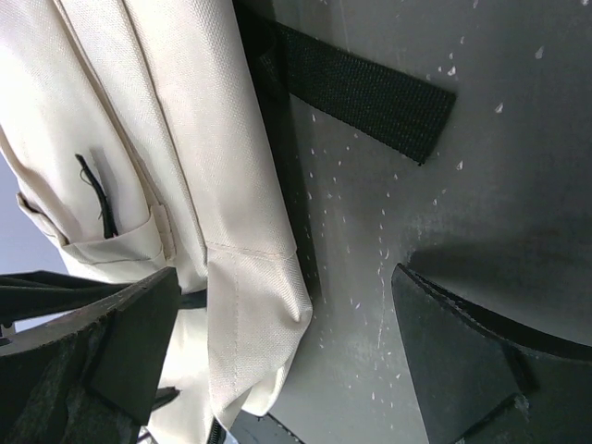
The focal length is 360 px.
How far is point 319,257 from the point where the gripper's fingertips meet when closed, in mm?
47

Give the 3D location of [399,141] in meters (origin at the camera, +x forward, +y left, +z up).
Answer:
(0.130, -0.037, 0.030)

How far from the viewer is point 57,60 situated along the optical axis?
0.563 feet

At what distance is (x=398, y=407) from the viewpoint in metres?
0.194

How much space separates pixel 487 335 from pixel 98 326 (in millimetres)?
91

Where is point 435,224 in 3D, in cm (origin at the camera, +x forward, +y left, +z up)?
(13.3, -5.1, 0.0)

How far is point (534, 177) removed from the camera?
103 mm

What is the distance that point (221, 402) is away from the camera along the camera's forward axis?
0.201 metres

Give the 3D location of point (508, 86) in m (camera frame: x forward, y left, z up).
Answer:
(0.099, -0.059, 0.038)

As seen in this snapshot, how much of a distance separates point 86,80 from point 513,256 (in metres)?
0.196

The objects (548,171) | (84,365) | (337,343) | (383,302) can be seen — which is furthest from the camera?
(337,343)

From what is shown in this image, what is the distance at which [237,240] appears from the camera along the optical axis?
0.573 feet

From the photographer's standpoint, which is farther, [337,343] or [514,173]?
[337,343]

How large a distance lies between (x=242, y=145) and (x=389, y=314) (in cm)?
10.2

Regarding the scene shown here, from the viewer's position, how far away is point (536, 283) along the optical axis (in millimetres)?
114

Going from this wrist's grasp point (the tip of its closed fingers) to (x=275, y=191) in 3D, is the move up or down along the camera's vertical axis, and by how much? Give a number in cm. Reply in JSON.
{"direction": "up", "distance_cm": 3.5}

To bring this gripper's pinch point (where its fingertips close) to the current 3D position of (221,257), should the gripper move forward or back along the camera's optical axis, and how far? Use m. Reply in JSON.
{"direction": "forward", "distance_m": 0.037}

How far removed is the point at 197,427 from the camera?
0.246 m

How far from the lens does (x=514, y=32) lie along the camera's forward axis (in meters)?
0.093

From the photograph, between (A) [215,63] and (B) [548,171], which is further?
(A) [215,63]

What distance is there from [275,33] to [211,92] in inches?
1.52

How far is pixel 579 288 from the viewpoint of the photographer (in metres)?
0.106

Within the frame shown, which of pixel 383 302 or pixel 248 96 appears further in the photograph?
pixel 383 302

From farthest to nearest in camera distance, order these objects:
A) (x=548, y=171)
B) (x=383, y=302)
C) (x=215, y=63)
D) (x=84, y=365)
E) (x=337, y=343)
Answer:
(x=337, y=343), (x=383, y=302), (x=215, y=63), (x=548, y=171), (x=84, y=365)

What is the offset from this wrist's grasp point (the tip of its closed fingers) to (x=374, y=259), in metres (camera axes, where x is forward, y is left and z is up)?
(0.015, -0.039, 0.005)

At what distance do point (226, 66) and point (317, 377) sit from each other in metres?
0.204

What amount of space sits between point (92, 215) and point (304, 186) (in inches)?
5.02
